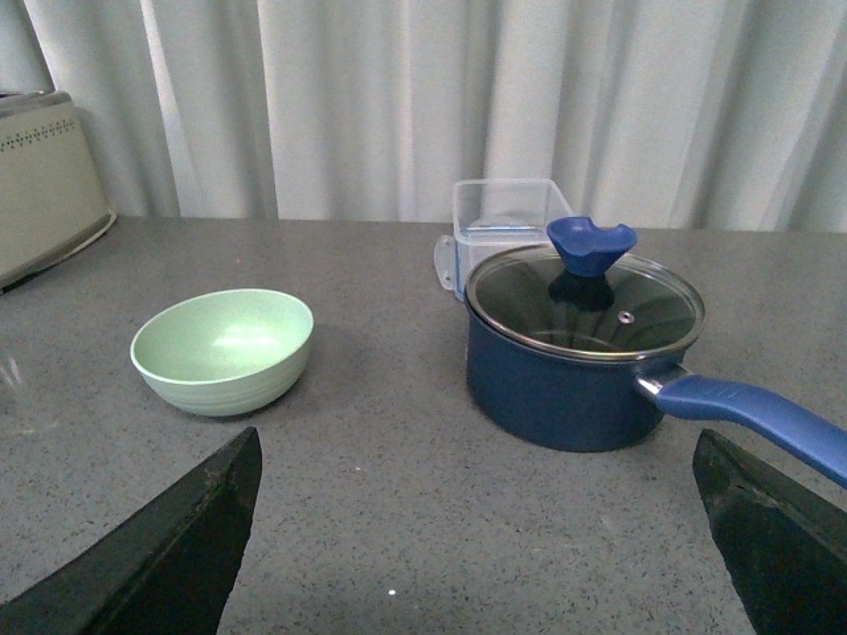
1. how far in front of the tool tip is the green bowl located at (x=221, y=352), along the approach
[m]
approx. 0.308 m
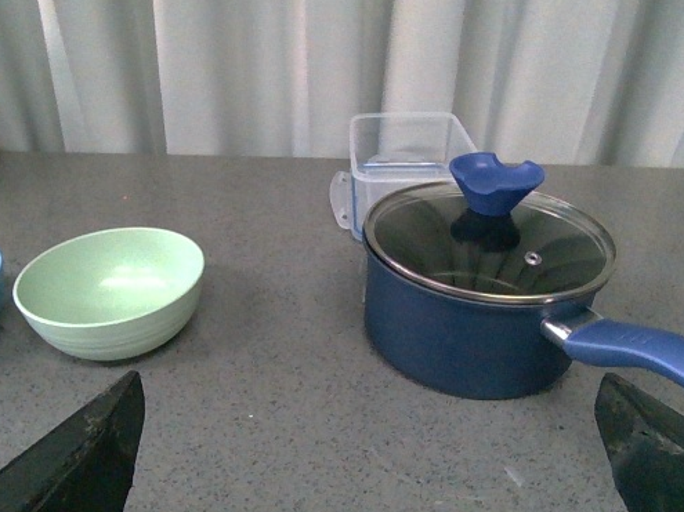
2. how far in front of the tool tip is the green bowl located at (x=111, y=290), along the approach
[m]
approx. 0.310 m
